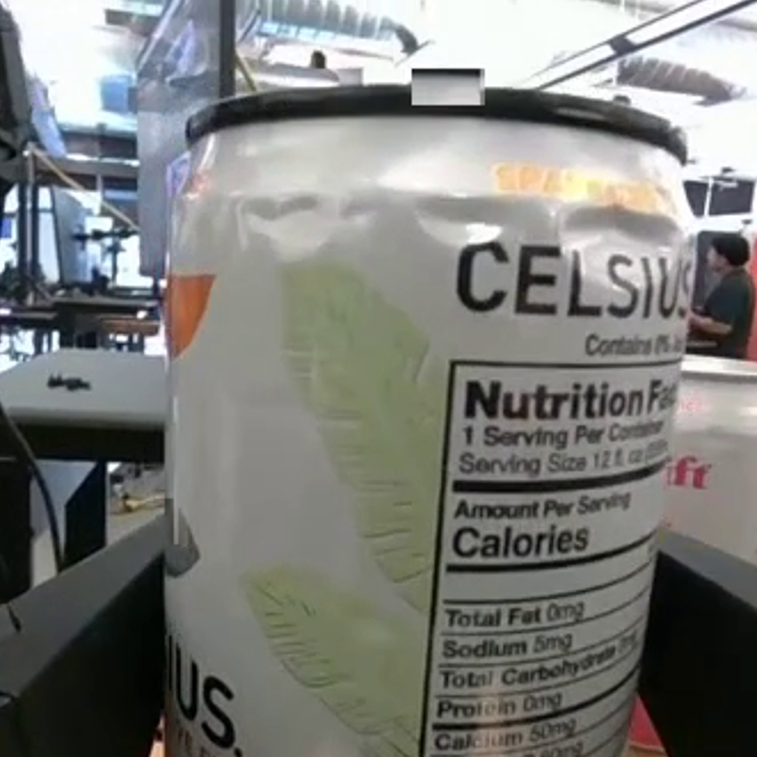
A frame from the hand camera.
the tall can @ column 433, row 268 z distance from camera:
0.06 m
